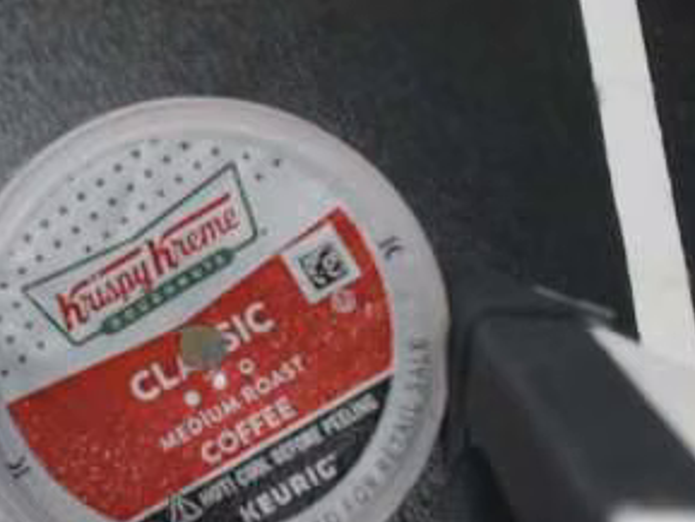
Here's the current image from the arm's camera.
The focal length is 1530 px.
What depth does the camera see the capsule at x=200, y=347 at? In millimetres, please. Approximately 119 mm.
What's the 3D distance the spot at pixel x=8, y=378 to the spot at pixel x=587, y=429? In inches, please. Close to 2.1 in.
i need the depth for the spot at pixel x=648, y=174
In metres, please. About 0.255 m from the camera.
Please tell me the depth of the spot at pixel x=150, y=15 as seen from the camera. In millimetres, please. The camera is 280 mm from the spot at pixel x=150, y=15.
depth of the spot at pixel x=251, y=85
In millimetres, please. Approximately 272 mm.
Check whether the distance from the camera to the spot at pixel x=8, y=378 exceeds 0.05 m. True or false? true
